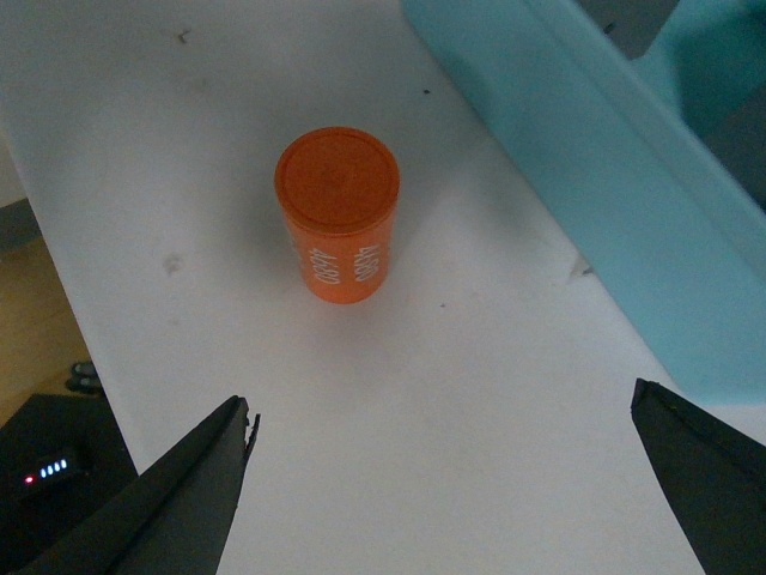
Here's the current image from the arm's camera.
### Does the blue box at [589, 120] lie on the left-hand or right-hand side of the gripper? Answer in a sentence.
Compared with the jaws, the blue box is off to the right.

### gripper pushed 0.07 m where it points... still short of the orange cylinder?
Yes.

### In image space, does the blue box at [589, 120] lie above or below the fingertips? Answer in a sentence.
In the photo, the blue box at [589, 120] is above the fingertips.

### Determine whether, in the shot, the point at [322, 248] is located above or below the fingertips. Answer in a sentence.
The point at [322, 248] appears above the fingertips in the shot.

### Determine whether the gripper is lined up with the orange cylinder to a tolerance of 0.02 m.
No.

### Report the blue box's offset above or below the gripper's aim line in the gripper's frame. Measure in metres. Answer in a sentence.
The gripper's vertical error to the blue box, expressed in its own frame, is 0.034 m up.

